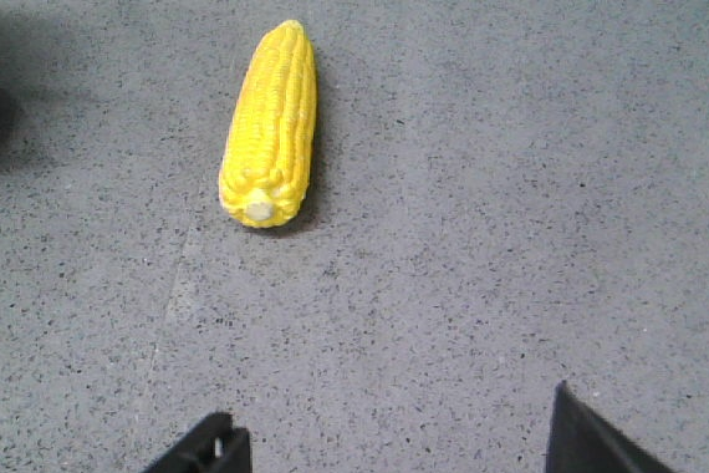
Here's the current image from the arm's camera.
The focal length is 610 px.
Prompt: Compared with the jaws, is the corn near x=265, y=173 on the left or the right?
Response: left

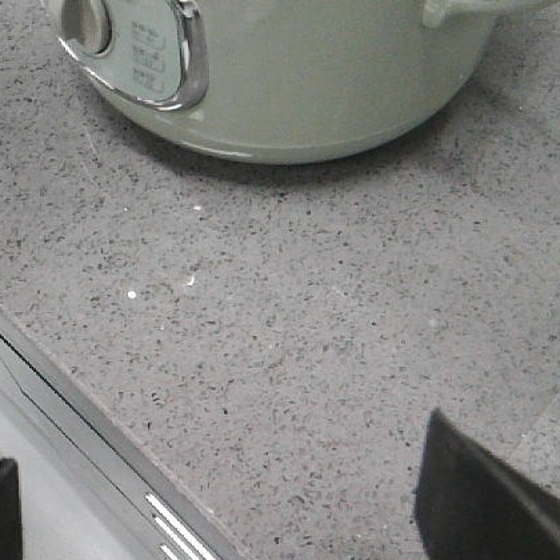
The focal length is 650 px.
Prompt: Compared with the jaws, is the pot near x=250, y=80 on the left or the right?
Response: right

